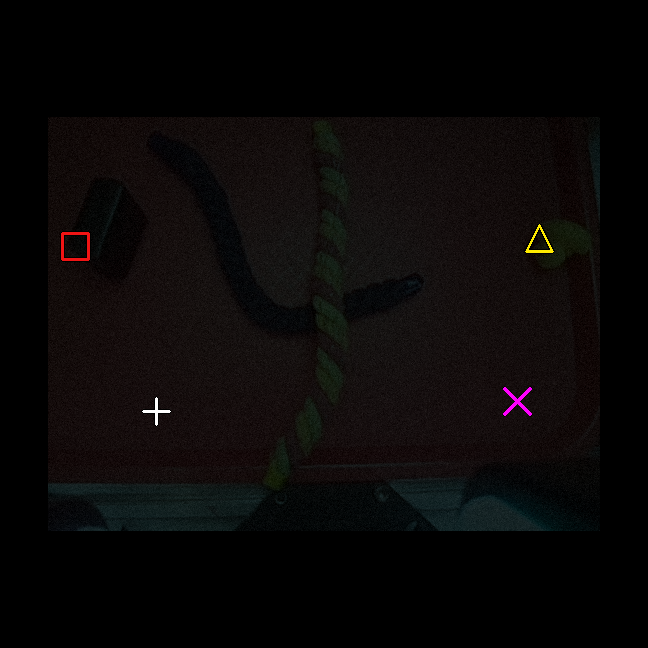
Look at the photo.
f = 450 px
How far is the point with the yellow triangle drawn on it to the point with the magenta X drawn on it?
around 11.1 centimeters
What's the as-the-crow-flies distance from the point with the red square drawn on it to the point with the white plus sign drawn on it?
around 10.9 centimeters
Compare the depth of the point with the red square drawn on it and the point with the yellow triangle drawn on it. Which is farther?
the point with the yellow triangle drawn on it
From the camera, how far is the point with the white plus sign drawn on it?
around 27.1 centimeters
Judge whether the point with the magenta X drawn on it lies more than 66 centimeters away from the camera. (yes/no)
no
